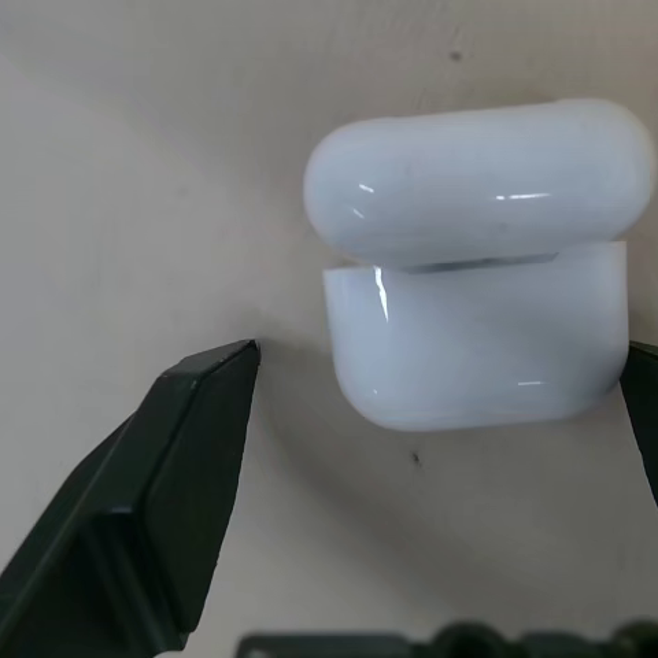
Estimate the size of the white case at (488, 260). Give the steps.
Physical size: about 4.7 cm
Endpoints: (473, 113), (506, 422)
Apparent size = sqrt((506 - 473)^2 + (422 - 113)^2) = 311 px
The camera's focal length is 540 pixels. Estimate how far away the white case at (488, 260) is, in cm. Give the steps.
Depth = focal length * physical size / apparent size = 540 * 4.7 / 311 = 8.2 cm
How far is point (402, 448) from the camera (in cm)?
9.8
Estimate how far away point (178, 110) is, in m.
0.096
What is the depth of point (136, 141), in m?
0.097
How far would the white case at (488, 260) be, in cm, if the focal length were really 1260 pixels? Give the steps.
Depth = focal length * physical size / apparent size = 1260 * 4.7 / 311 = 19.0 cm
